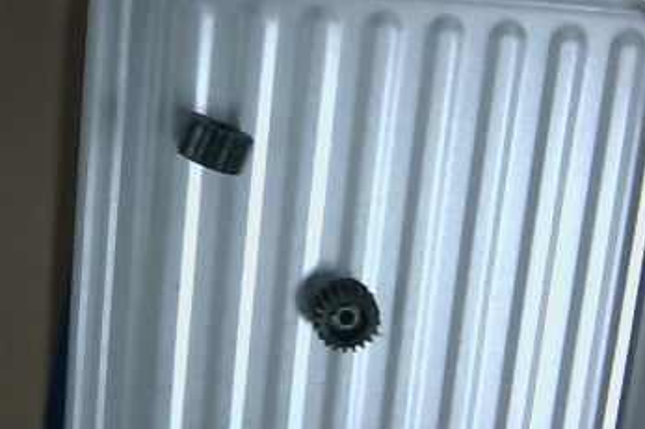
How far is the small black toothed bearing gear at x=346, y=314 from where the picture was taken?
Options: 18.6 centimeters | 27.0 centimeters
27.0 centimeters
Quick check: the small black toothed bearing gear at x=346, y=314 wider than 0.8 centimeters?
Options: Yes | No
Yes
